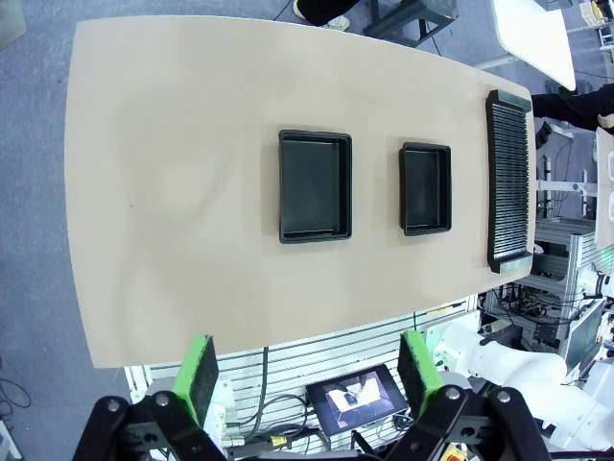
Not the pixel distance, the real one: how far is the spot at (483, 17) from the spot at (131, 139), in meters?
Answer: about 2.631 m
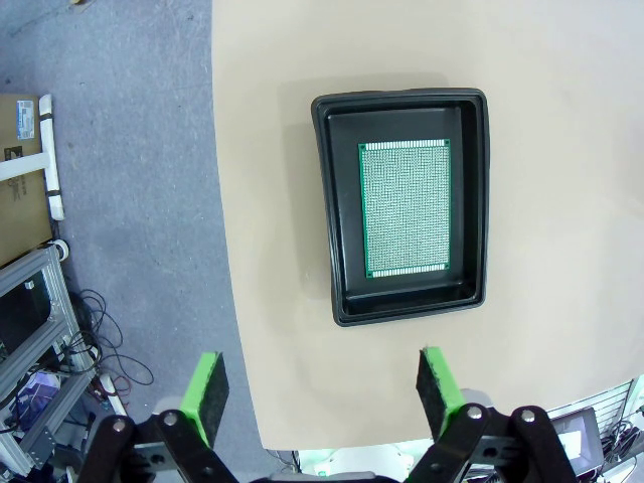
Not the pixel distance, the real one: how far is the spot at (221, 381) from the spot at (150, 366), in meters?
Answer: about 1.547 m
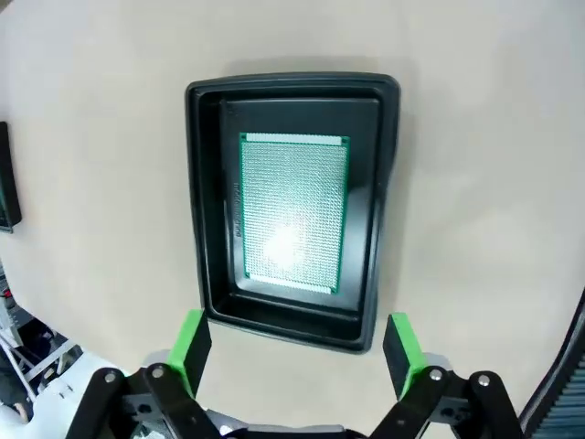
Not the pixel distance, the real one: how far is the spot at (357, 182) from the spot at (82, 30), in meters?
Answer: about 0.324 m
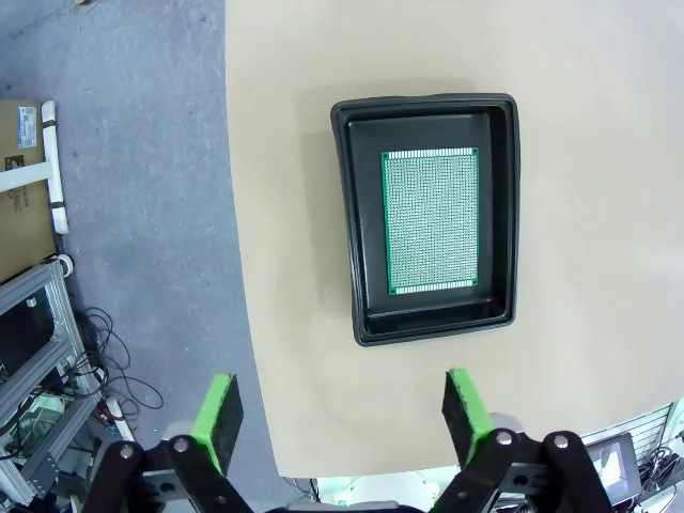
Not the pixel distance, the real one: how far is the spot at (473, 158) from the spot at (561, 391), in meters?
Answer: about 0.292 m
